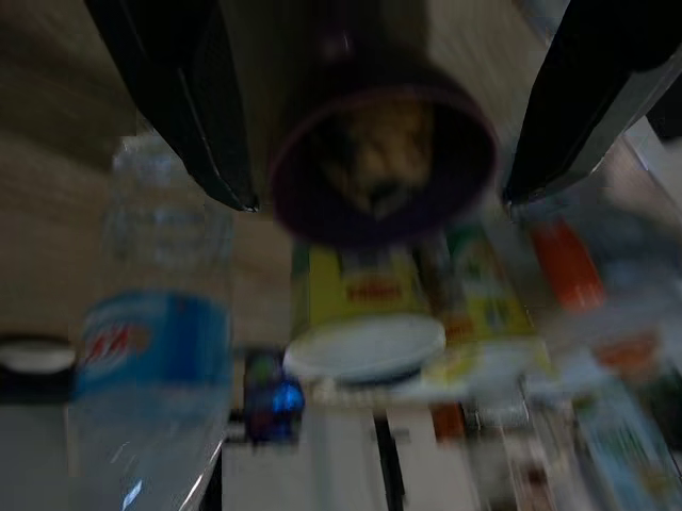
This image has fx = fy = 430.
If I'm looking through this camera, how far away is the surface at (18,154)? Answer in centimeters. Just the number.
20.1
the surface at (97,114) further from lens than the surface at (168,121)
Yes.
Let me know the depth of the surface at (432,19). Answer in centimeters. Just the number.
17.1
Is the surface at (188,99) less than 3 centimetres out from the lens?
No.
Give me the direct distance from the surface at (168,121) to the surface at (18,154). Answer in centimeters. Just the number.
17.9
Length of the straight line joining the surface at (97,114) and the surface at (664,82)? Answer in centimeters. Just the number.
20.2
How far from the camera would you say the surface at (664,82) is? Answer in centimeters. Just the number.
6.7
